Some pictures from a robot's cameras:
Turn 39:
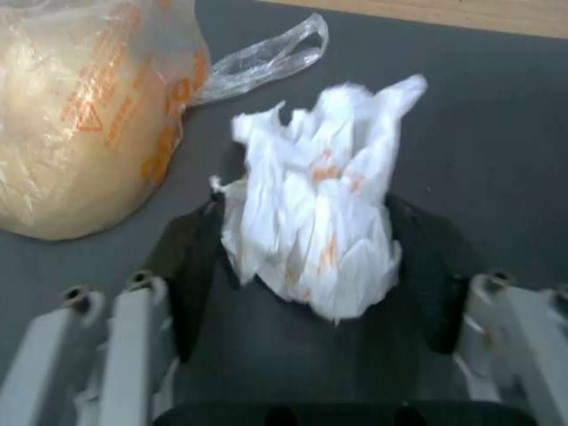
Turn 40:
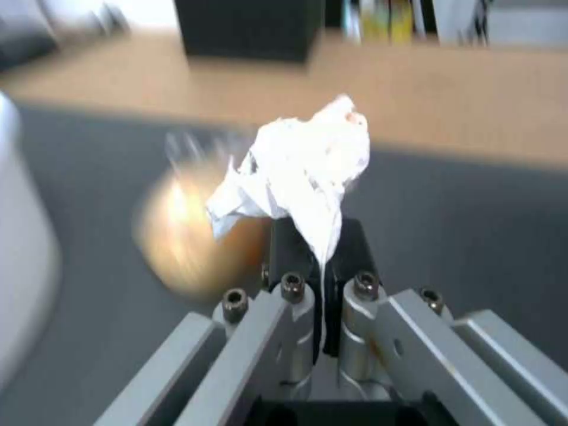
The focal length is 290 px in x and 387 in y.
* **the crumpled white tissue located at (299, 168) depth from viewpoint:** 11.4 cm
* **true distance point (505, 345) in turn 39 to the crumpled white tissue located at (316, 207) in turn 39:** 5.9 cm
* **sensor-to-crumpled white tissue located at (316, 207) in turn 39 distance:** 10.1 cm
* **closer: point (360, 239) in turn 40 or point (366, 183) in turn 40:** Point (360, 239) in turn 40
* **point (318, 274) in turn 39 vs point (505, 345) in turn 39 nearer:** Point (505, 345) in turn 39
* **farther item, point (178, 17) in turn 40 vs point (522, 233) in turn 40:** Point (178, 17) in turn 40
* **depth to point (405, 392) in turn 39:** 10.6 cm
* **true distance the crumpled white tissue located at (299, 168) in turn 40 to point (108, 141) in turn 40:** 30.8 cm
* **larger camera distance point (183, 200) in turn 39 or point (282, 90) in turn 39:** Point (282, 90) in turn 39
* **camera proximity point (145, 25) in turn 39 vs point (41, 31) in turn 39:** Point (41, 31) in turn 39
